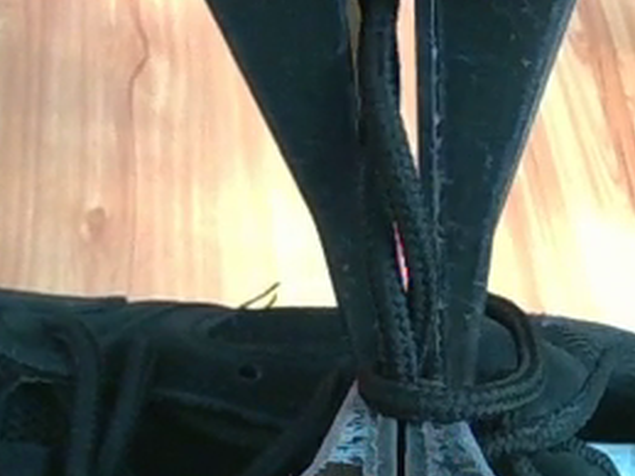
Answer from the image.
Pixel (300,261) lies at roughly 29.5 centimeters from the camera.
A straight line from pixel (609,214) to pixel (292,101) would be 26.1 centimeters long.
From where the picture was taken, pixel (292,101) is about 12.6 centimeters away.
